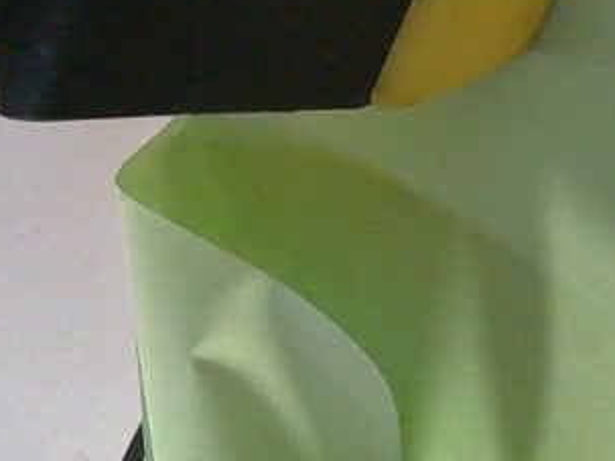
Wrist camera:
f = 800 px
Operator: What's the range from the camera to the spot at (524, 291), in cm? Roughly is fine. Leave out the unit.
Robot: 10
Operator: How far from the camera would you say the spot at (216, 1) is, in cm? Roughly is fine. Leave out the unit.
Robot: 7
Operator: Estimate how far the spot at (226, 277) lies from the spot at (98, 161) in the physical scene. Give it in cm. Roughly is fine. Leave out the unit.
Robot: 5
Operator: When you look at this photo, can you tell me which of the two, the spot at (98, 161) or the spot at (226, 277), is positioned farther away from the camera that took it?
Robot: spot at (98, 161)
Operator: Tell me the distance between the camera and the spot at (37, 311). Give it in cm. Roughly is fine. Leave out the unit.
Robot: 16
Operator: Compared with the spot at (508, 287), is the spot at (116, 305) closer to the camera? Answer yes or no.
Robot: No.
